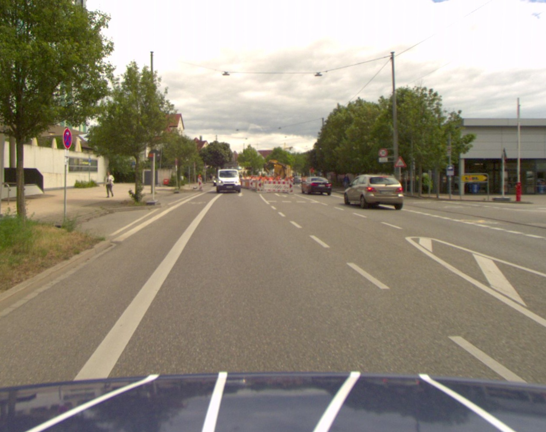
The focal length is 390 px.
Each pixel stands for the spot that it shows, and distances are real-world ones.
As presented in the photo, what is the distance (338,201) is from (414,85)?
446 inches

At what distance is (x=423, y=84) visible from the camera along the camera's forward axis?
27916 mm

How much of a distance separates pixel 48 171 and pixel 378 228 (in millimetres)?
27867

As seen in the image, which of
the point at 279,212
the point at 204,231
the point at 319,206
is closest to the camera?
the point at 204,231

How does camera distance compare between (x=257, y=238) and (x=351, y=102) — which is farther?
(x=351, y=102)

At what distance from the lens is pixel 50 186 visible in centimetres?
2688

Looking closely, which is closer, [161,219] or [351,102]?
[161,219]

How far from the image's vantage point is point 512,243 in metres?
10.4

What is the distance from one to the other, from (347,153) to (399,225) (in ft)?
89.0

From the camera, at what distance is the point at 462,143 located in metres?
26.4

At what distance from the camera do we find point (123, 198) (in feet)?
75.4

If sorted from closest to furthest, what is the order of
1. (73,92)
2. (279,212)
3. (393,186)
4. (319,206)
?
(73,92) < (279,212) < (393,186) < (319,206)

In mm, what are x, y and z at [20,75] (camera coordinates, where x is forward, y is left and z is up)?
(6006, 4347, 2392)

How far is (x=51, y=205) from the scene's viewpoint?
55.7 feet

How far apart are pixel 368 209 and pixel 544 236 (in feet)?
23.4

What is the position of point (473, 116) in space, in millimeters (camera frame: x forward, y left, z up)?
(36081, -17166, 8784)

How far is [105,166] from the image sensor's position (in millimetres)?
43864

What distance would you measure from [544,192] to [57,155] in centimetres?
4335

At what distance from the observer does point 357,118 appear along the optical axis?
39521mm

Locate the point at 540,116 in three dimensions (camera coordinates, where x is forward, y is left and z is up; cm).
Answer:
(3705, -2304, 894)

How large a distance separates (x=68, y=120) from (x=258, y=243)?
515 centimetres

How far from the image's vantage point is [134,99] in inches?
635

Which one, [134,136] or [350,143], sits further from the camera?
[350,143]
